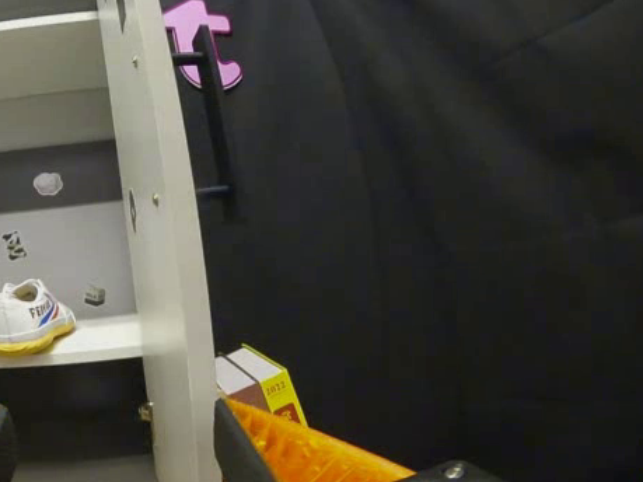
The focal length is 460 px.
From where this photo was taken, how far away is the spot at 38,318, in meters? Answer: 0.408 meters
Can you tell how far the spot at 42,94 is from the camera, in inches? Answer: 25.7 inches
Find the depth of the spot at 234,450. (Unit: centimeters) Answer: 13.3 centimeters
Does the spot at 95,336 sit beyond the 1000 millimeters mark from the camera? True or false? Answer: False
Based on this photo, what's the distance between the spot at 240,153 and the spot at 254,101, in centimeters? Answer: 15.3 centimeters
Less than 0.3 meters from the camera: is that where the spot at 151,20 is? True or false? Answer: True
